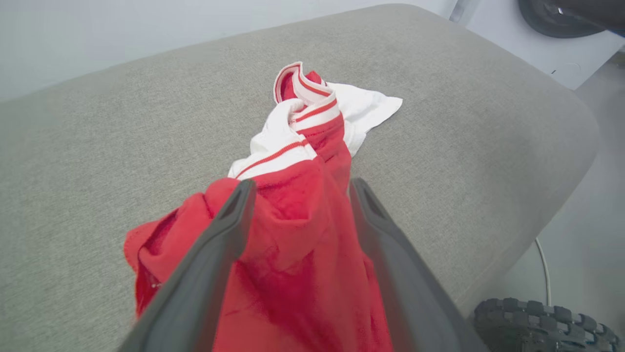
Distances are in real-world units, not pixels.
Pixel (371, 207) and pixel (503, 107) sit about 37.7 centimeters from each other.
Pixel (506, 33) lies at roughly 85.1 centimeters from the camera.
The distance from the camera to pixel (86, 275) is 17.3 centimeters.
The vector from pixel (49, 33) to pixel (372, 109) has a length of 56.8 centimeters.
Looking at pixel (500, 327) and pixel (503, 107), the camera sits closer to pixel (503, 107).
The extra depth of pixel (49, 33) over pixel (372, 109) is 10.2 centimeters.
The estimated depth of pixel (371, 207) from the camera is 8.7 centimeters.
